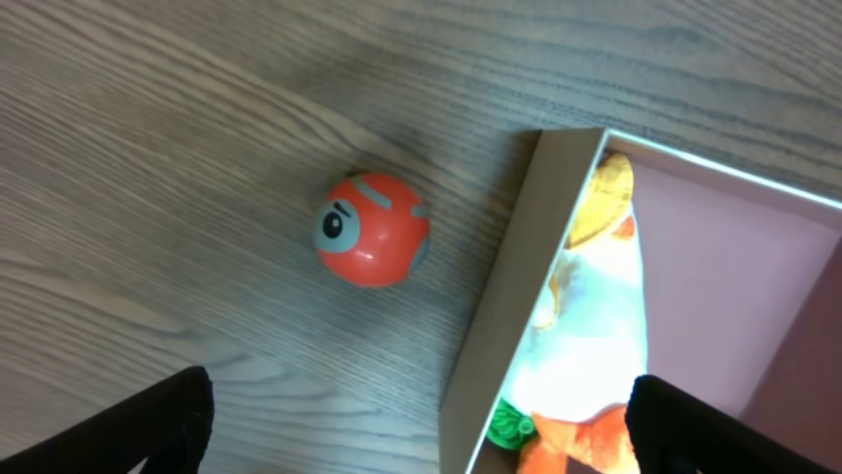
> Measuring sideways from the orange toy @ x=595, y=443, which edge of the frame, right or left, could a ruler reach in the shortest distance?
right
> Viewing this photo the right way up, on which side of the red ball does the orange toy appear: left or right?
right
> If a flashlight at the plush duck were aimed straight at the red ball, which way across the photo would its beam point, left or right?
left
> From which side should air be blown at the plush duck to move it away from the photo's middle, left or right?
left
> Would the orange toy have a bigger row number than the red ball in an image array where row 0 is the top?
yes
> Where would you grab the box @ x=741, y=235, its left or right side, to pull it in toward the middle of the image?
left
